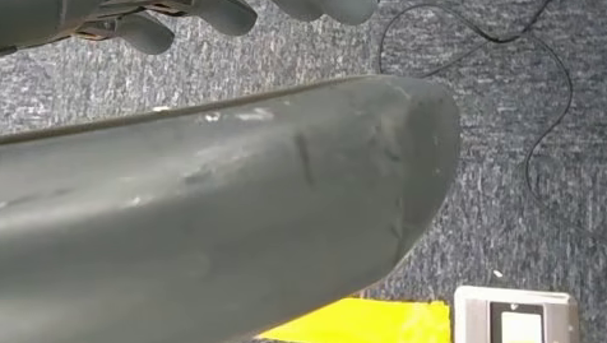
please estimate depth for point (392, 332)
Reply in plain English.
In this image, the depth of point (392, 332) is roughly 25.8 in.
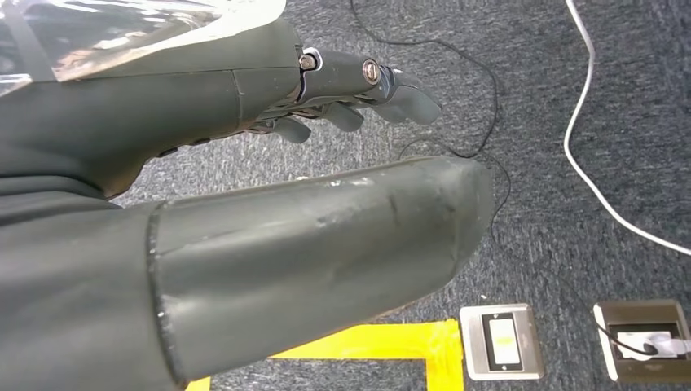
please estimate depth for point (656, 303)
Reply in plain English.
In this image, the depth of point (656, 303) is roughly 21.6 in.
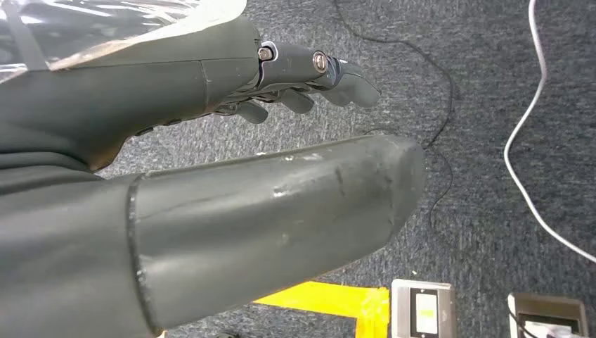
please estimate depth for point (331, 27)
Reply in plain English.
In this image, the depth of point (331, 27) is roughly 32.7 in.
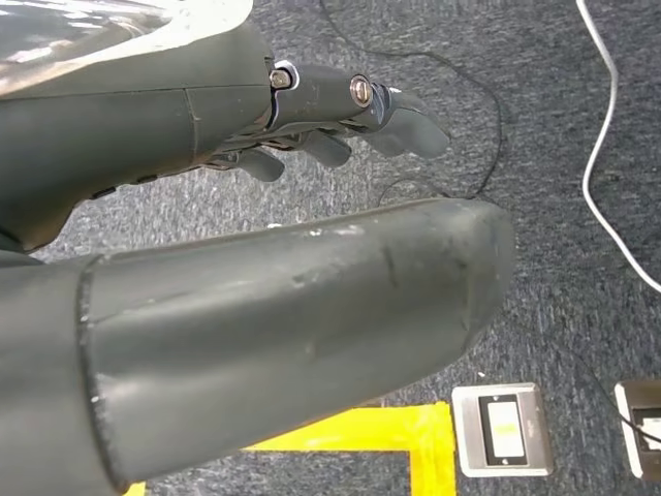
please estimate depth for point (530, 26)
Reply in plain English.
In this image, the depth of point (530, 26) is roughly 29.9 in.
